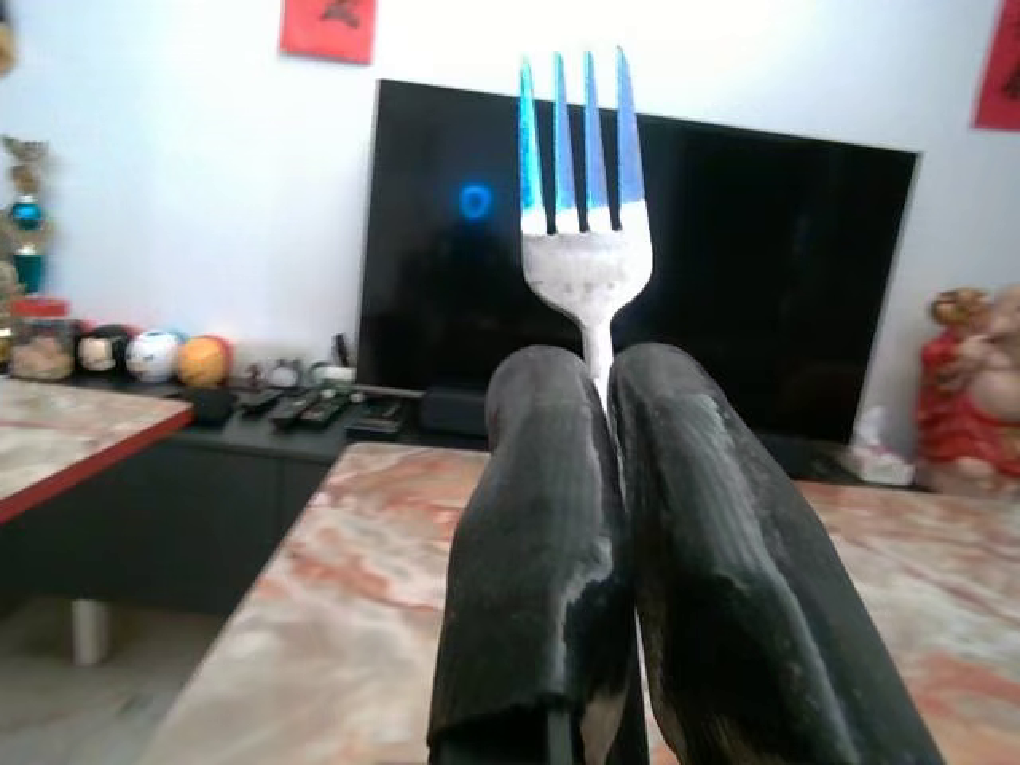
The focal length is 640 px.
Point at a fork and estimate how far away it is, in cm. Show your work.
Pixel: (590, 271)
Edges: (521, 235), (648, 222)
Span in pixels = √((648 - 521)² + (235 - 222)²) = 128 px
Real span ≈ 2.4 cm
Distance = focal length × real span / span in pixels = 640 × 2.4 / 128 = 12.0 cm
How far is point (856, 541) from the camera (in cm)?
60.0
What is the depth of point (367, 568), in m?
0.457
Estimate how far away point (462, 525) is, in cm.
6.7
